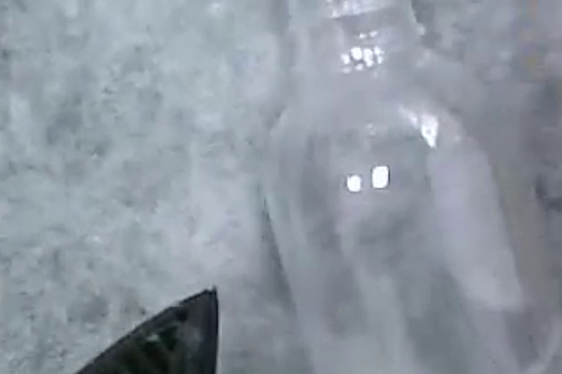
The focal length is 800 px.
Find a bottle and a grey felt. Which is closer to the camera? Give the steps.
Bottle: pixel (401, 202), depth: about 15.4 cm
Grey felt: pixel (6, 46), depth: about 13.4 cm
Depths: 13.4 < 15.4
Answer: grey felt
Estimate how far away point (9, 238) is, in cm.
14.4
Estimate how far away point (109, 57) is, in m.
0.14
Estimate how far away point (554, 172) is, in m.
0.16
